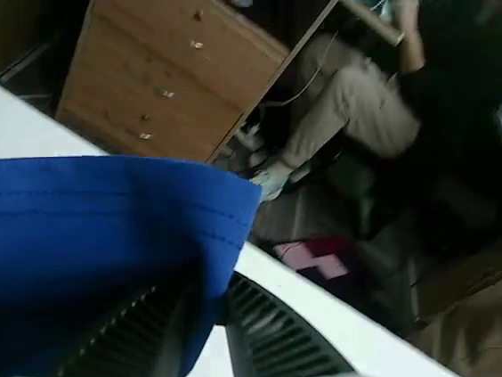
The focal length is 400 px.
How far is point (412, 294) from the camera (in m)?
2.048
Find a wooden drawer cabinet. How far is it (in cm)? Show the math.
Pixel: (170, 72)
Opposite edges: (77, 47), (256, 104)
Size in pixels = sqrt((256 - 77)^2 + (104 - 47)^2) = 188 px
Physical size ≈ 60.8 cm
Distance from the camera = focal length * physical size / size in pixels = 400 * 60.8 / 188 = 129.4 cm
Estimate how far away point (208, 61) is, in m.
1.249
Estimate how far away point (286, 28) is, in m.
1.313
